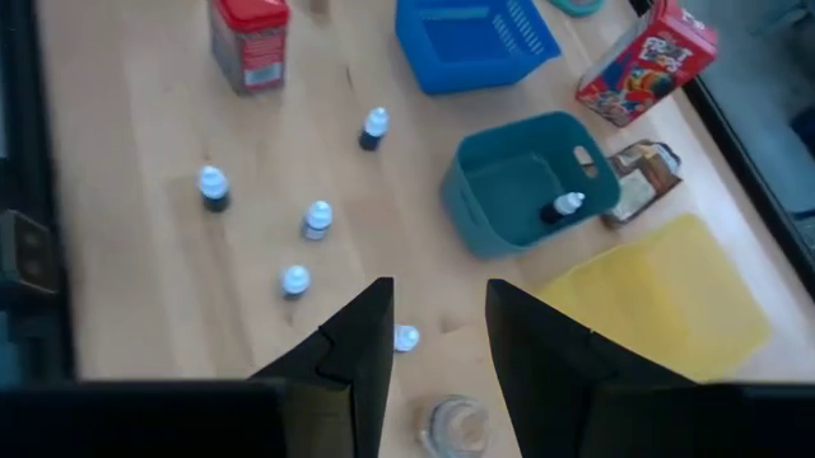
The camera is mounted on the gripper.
**Question:** How far does the red carton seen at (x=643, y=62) sit to either side of the jaws? Answer in a sentence.
**Answer:** Relative to the jaws, the side-to-side position of the red carton is 9 inches right.

**Question:** Is the gripper's aim off the small jar by no more than 2 inches? True or false?
**Answer:** False.

**Question:** From the fingertips, how far forward (along the gripper axis) is the small jar? Answer in a sentence.
**Answer:** Depth-wise, along the approach, the small jar lies in front of the fingers by 4 inches.

